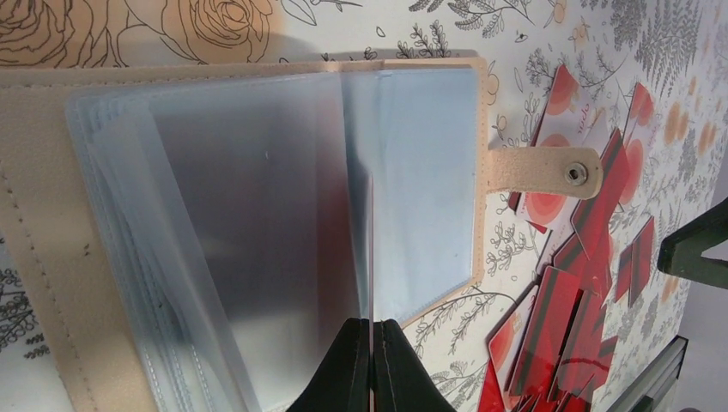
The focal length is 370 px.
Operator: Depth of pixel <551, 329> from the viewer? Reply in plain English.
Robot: 10.0 inches, roughly.
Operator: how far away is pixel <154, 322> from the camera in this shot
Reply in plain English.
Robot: The depth is 3.7 inches.
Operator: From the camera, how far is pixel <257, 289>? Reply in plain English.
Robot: Around 4.2 inches.
